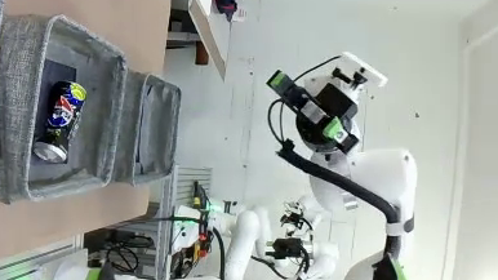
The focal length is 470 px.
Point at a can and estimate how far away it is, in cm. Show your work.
Pixel: (67, 97)
Endpoints: (47, 162), (73, 82)
Size in the image = sqrt((73 - 47)**2 + (162 - 82)**2) = 84 px
Actual size ~ 12.2 cm
Depth = focal length * actual size / size in the image = 470 * 12.2 / 84 = 68.3 cm
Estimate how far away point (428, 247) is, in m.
3.371
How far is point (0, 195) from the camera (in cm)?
51.6
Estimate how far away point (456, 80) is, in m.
3.374
